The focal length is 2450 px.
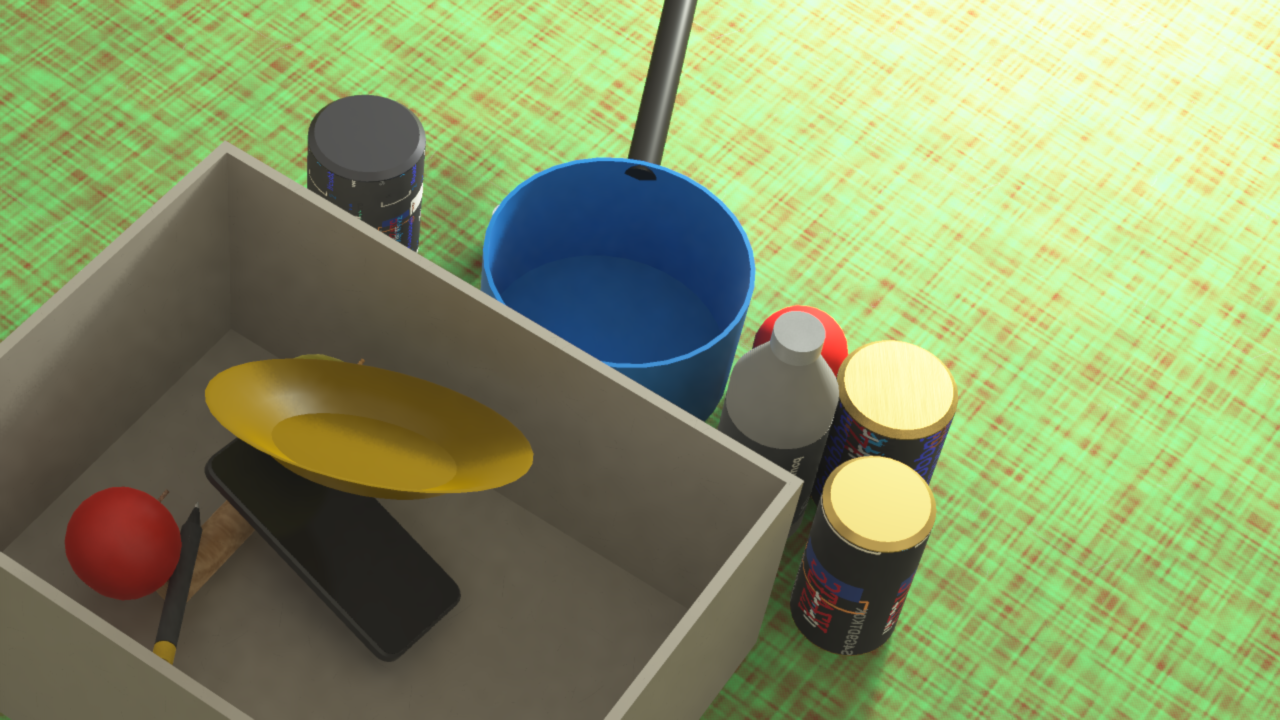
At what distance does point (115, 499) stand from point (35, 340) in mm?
101

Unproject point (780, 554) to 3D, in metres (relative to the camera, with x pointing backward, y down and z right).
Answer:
(-1.392, 0.110, 0.080)

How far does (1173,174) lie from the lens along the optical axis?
5.754 ft

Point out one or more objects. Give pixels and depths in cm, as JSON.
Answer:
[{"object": "can", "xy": [890, 409], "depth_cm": 145.3}]

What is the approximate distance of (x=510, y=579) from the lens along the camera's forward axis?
58.12 inches

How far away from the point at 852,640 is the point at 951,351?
0.258m

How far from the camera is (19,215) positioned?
160.8 centimetres

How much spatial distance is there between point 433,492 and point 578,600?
0.237 metres

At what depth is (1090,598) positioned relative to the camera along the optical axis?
1521mm

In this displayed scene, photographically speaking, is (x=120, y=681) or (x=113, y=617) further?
(x=113, y=617)

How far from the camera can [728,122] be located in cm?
173.4

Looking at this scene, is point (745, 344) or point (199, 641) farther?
point (745, 344)

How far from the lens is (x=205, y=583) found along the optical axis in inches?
57.08

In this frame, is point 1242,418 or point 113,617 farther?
point 1242,418

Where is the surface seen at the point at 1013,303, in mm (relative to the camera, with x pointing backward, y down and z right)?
(-1661, -38, 253)

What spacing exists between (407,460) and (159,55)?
0.502 m

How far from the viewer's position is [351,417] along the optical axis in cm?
138.0

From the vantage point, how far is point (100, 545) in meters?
1.366
